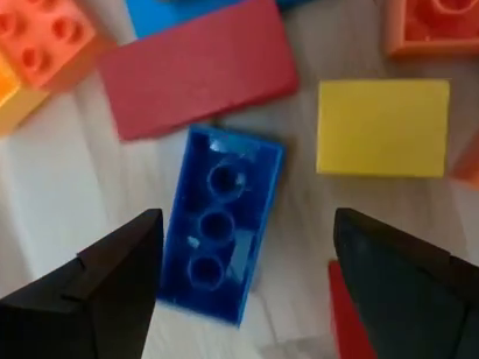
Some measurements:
<question>When listing objects in order starting from the image's right edge, does the orange brick at pixel x=53, y=41 come after or before the gripper?</question>
<answer>after</answer>
<question>Which way, left or right, should you tell someone standing behind the camera and facing the same way to turn so the yellow cube at pixel x=381, y=115 is straight ahead?</question>
<answer>right</answer>
<question>Which side of the yellow cube at pixel x=381, y=115 needs a block so the small red block at pixel x=211, y=67 can't slide sideways into it, right or left, from the camera's view?</question>
<answer>left</answer>
<question>To slide the orange brick at pixel x=53, y=41 away from the centre of the photo, which side of it should I push, left or right?</question>
<answer>right</answer>
